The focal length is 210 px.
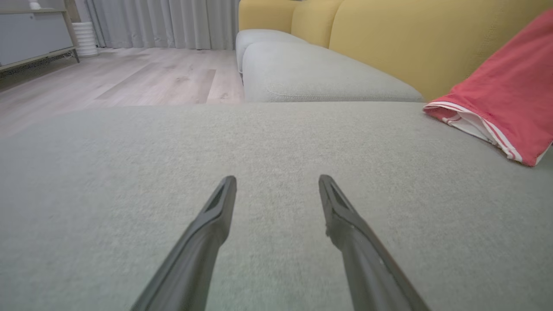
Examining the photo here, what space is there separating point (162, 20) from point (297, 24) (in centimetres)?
202.6

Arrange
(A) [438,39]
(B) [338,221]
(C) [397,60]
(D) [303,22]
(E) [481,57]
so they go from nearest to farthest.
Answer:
1. (B) [338,221]
2. (E) [481,57]
3. (A) [438,39]
4. (C) [397,60]
5. (D) [303,22]

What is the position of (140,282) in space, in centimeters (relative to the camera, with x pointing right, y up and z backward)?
(-8.7, -7.5, -13.2)

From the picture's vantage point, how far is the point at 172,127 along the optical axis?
29.2 centimetres

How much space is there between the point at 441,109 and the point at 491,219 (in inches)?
9.47

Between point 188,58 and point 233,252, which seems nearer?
point 233,252

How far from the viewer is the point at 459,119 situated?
33.9 centimetres

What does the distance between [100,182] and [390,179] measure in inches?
11.31

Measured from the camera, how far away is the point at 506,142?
0.897ft

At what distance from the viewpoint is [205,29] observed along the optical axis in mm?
3015

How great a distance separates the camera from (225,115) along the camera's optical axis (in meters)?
0.333

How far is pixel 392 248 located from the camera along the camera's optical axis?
160mm

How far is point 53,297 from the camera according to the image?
121 mm

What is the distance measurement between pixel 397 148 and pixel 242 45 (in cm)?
174.5

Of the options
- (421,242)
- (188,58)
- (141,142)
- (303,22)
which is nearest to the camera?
(421,242)

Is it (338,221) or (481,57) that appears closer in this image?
(338,221)

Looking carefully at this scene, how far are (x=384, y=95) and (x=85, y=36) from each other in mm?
3189

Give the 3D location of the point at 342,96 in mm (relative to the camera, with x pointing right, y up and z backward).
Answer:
(193, 202, -612)

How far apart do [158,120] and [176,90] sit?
144.5cm

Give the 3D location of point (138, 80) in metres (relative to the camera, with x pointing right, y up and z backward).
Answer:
(-1.115, 0.684, -1.675)

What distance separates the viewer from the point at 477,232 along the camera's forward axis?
17.6 cm

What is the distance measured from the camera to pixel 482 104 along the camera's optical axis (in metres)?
0.312
